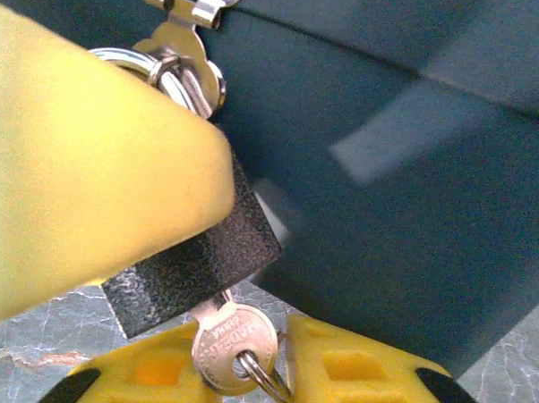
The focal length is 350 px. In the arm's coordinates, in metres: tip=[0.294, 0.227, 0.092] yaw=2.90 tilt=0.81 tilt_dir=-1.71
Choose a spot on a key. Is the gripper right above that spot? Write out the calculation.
Key: at (233, 347)
Going straight down, the gripper lands at: (257, 331)
Offset right in the image ≈ -0.001 m
Offset up in the image ≈ -0.002 m
Image right, in the arm's axes = (cos(yaw), sin(yaw)) = (cos(2.90), sin(2.90)) = (-0.971, 0.239)
Image up, in the arm's axes = (-sin(yaw), cos(yaw)) = (-0.239, -0.971)
Move = offset right · image right + offset up · image up = -0.001 · (-0.971, 0.239) + (-0.002) · (-0.239, -0.971) = (0.001, 0.002) m
Target = tip + move = (0.294, 0.227) + (0.001, 0.002) = (0.295, 0.229) m
Length of the move = √(0.001² + 0.002²) = 0.002 m
Lined up (within 0.02 m)? 0.002 < 0.02, so yes
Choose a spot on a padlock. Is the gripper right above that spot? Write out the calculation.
Padlock: at (194, 261)
Going straight down, the gripper lands at: (257, 331)
Offset right in the image ≈ -0.007 m
Offset up in the image ≈ 0.013 m
Image right, in the arm's axes = (cos(yaw), sin(yaw)) = (cos(2.90), sin(2.90)) = (-0.971, 0.239)
Image up, in the arm's axes = (-sin(yaw), cos(yaw)) = (-0.239, -0.971)
Move = offset right · image right + offset up · image up = -0.007 · (-0.971, 0.239) + 0.013 · (-0.239, -0.971) = (0.004, -0.014) m
Target = tip + move = (0.294, 0.227) + (0.004, -0.014) = (0.298, 0.213) m
Length of the move = √(0.004² + (-0.014)²) = 0.015 m
Lined up (within 0.02 m)? 0.015 < 0.02, so yes
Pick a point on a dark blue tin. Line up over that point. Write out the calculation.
Dark blue tin: at (396, 213)
Going straight down, the gripper lands at: (257, 331)
Offset right in the image ≈ 0.031 m
Offset up in the image ≈ 0.023 m
Image right, in the arm's axes = (cos(yaw), sin(yaw)) = (cos(2.90), sin(2.90)) = (-0.971, 0.239)
Image up, in the arm's axes = (-sin(yaw), cos(yaw)) = (-0.239, -0.971)
Move = offset right · image right + offset up · image up = 0.031 · (-0.971, 0.239) + 0.023 · (-0.239, -0.971) = (-0.036, -0.015) m
Target = tip + move = (0.294, 0.227) + (-0.036, -0.015) = (0.258, 0.212) m
Length of the move = √((-0.036)² + (-0.015)²) = 0.039 m
Lined up before moving (within 0.02 m)? 0.039 ≥ 0.02, so no
